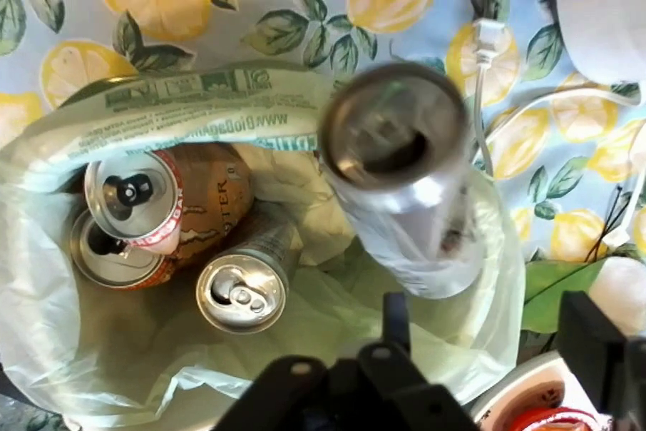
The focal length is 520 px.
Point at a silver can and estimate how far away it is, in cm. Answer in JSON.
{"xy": [242, 282], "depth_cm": 33.6}
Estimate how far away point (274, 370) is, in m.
0.116
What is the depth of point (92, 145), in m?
0.250
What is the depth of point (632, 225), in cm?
62.6
